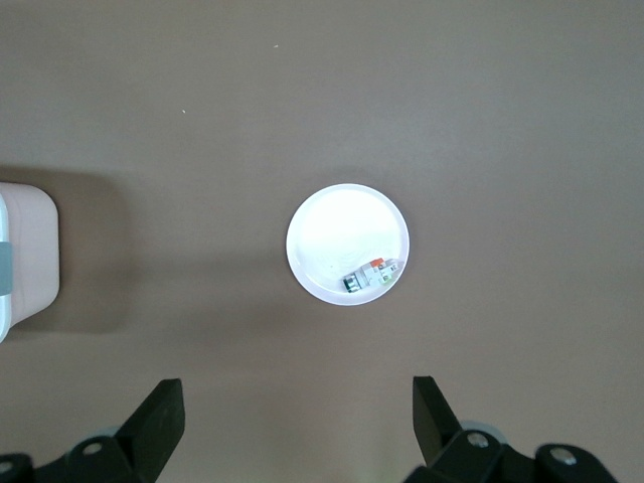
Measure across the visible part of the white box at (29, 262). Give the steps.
Actual span ≈ 18.6 cm
Edge pixels: (29, 186), (29, 316)
Apparent span = 316 - 186 = 130 px
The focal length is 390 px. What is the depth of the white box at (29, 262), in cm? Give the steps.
Depth = focal length * actual span / apparent span = 390 * 18.6 / 130 = 55.8 cm
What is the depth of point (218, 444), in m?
0.645
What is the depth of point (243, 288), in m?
0.613
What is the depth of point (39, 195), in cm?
56.7
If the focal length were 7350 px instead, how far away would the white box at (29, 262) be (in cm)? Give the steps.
Depth = focal length * actual span / apparent span = 7350 * 18.6 / 130 = 1051.6 cm
